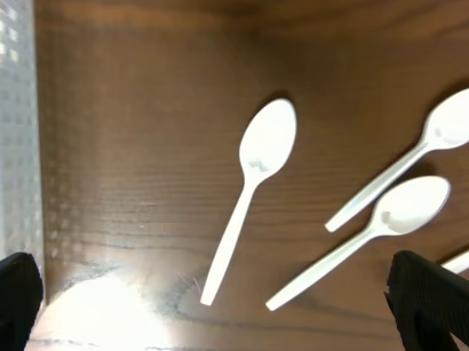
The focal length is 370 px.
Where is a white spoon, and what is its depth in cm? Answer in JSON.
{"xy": [410, 205], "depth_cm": 29.7}
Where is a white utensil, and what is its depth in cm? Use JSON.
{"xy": [460, 118], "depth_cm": 29.9}
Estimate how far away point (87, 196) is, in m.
0.284
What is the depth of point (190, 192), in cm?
29.0
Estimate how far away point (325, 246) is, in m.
0.297
